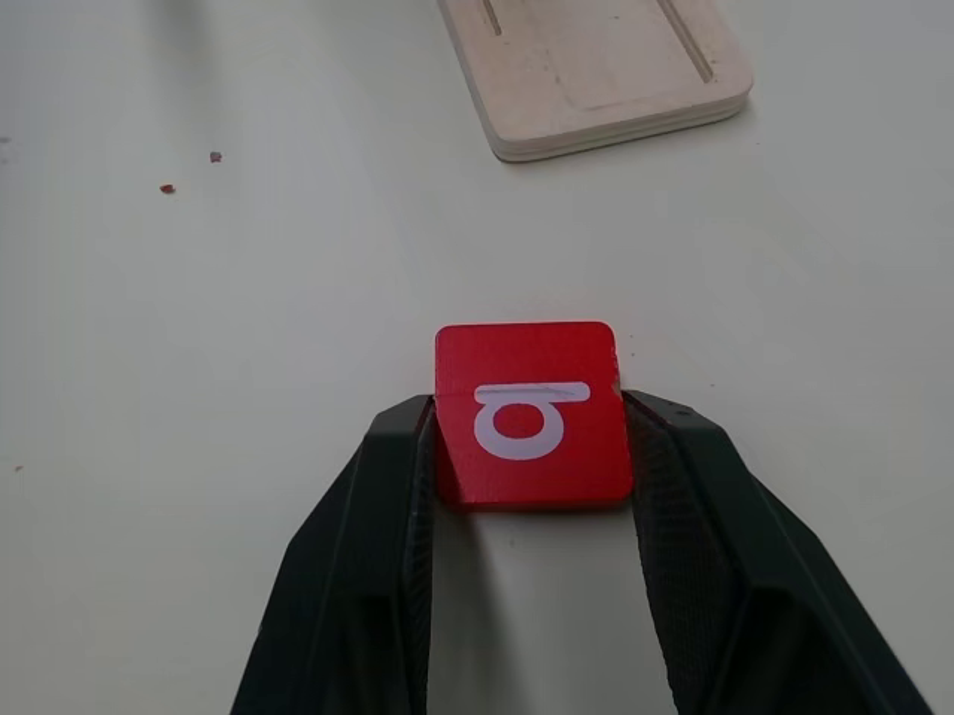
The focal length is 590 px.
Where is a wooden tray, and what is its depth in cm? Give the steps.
Position in the image: (568, 75)
Edges: (468, 80), (752, 80)
Size in the image = 752 - 468 = 284 px
True size ≈ 6.6 cm
Depth = focal length × true size / size in the image = 590 × 6.6 / 284 = 13.7 cm
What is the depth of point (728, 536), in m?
0.063
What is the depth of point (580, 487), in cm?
9.2
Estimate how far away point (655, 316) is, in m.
0.120
